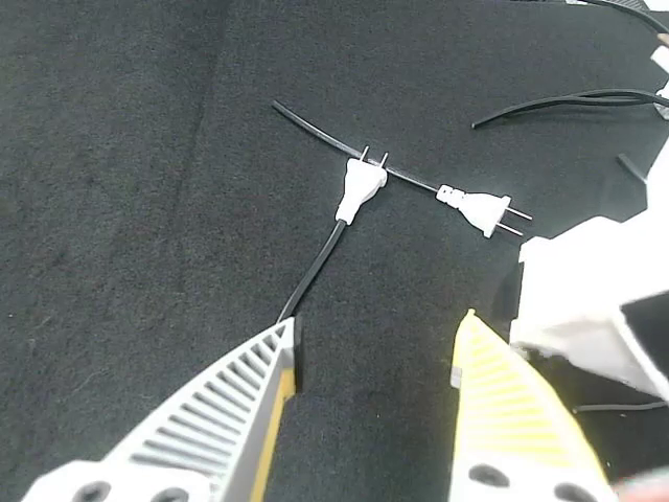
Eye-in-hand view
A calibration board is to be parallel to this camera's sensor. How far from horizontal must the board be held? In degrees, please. 32
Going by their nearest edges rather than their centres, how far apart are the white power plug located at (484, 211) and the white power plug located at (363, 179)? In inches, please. 1.2
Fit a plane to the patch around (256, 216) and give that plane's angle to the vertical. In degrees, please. 90
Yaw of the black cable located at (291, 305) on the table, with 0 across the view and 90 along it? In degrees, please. 63
